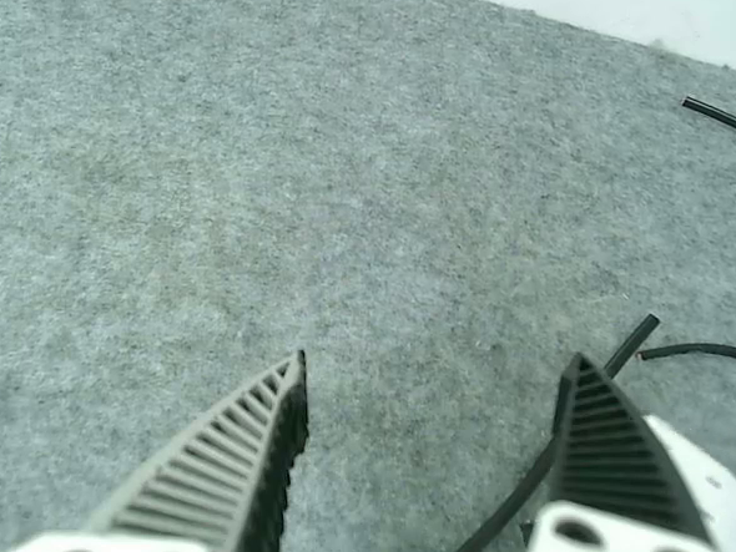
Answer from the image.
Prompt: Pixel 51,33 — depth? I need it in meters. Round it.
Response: 0.27

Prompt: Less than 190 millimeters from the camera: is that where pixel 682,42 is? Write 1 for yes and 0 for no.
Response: 0

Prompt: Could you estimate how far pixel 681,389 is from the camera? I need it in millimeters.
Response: 237

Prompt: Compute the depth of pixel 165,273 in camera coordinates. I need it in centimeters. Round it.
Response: 22

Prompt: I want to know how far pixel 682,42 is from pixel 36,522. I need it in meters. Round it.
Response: 0.39

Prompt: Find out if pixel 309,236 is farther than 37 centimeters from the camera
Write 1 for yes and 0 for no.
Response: 0

